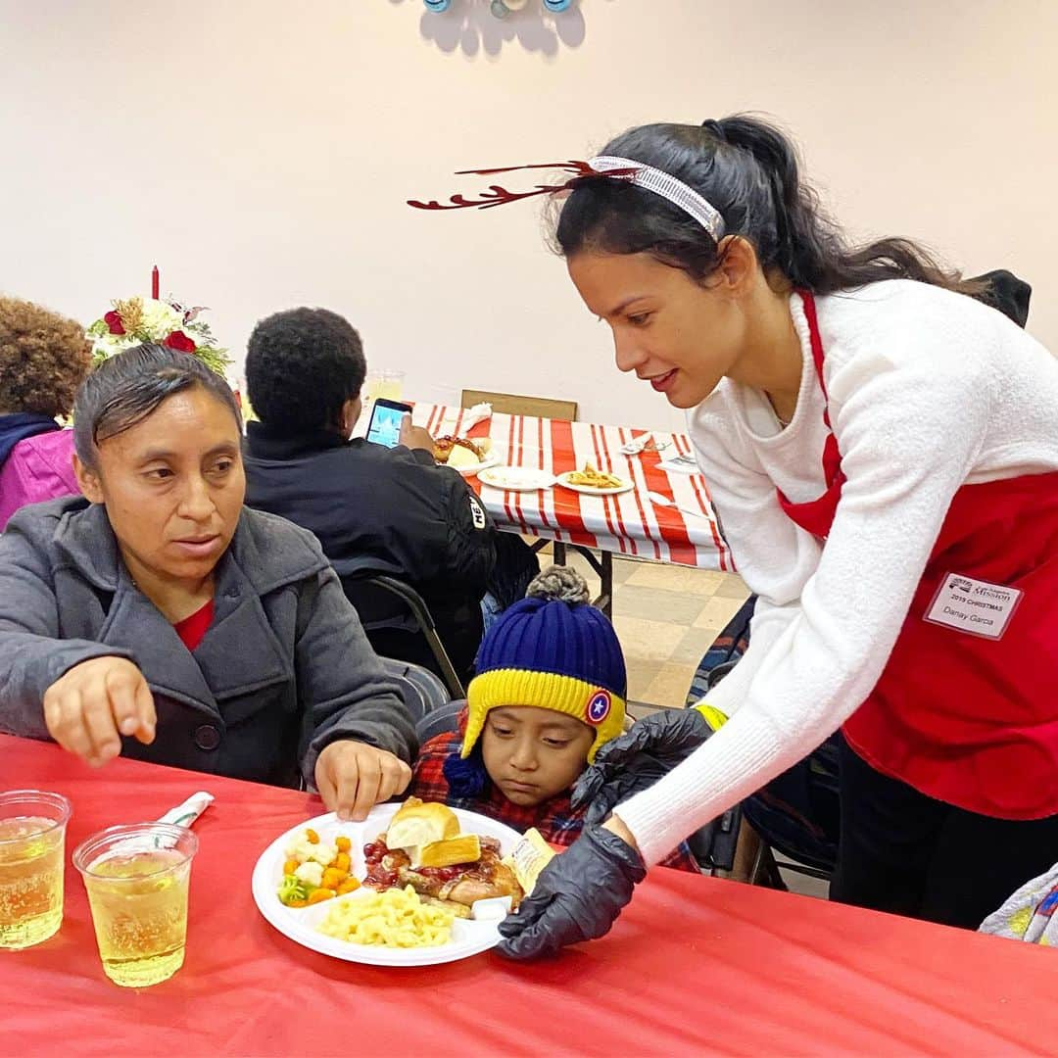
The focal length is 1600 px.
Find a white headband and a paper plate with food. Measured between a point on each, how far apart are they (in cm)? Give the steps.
White headband: at (665, 190), depth ≈ 144.3 cm
Paper plate with food: at (394, 885), depth ≈ 139.8 cm
Gap across the image ≈ 66.2 cm
Depth gap = 144.3 - 139.8 = 4.5 cm
Straight-line distance = √(gap across the image² + depth gap²) = √(66.2² + 4.5²) = 66.4 cm
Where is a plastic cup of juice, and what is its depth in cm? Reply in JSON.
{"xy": [139, 899], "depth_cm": 122.2}
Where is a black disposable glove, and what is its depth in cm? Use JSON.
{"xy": [574, 896], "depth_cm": 126.4}
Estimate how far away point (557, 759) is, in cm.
184.8
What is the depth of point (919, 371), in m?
1.336
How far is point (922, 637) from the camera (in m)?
1.600
